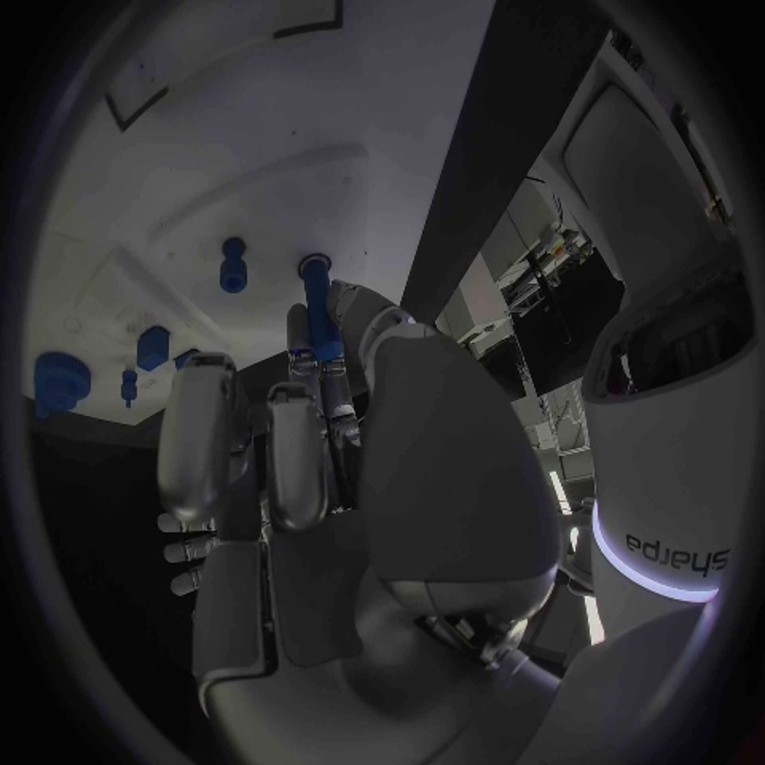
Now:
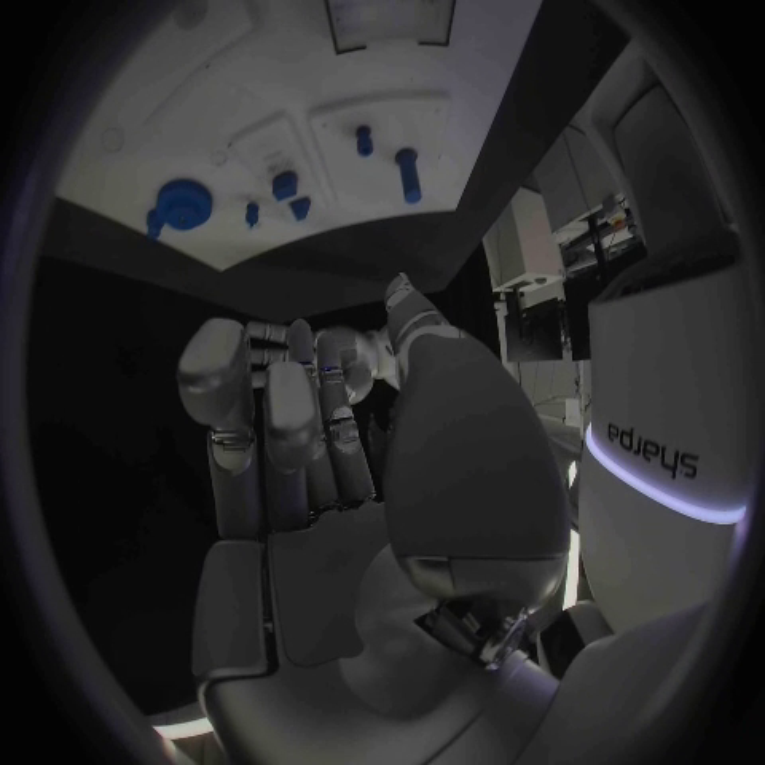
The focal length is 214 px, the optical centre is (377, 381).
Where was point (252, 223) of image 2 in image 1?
[130, 400]
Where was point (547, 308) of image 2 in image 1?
[500, 350]
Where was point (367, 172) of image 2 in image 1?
[260, 302]
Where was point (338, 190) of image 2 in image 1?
[232, 330]
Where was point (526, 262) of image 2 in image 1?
[474, 317]
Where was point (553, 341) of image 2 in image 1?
[514, 382]
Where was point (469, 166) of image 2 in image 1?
[409, 254]
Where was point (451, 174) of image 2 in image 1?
[386, 270]
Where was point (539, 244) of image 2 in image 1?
[482, 294]
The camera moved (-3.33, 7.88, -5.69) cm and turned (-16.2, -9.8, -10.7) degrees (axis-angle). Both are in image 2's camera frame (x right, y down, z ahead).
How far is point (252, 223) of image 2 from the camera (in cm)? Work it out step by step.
Match in image 1: (130, 400)
Lens distortion: too large to triangulate
Depth ≈ 17.4 cm
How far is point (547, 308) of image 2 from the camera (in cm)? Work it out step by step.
Match in image 1: (500, 350)
Lens distortion: too large to triangulate
Depth ≈ 123.5 cm
